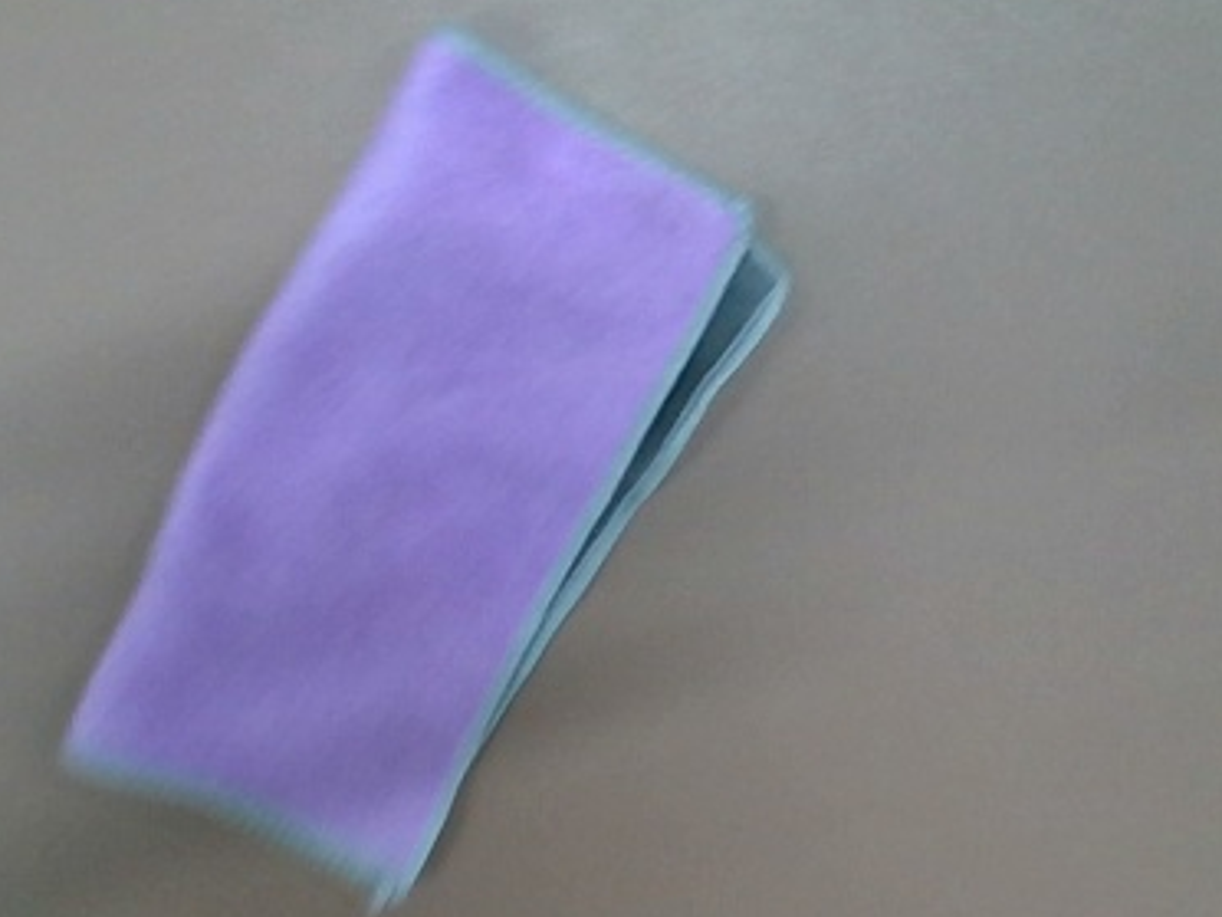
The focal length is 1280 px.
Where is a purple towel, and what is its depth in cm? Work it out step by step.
Pixel: (497, 343)
Edges: (222, 811), (622, 139)
Size in the image = √((622 - 222)² + (811 - 139)²) = 782 px
True size ≈ 24.0 cm
Depth = focal length × true size / size in the image = 1280 × 24.0 / 782 = 39.3 cm
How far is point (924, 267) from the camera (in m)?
0.373
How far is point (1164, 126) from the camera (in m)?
0.363
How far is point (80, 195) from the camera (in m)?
0.355
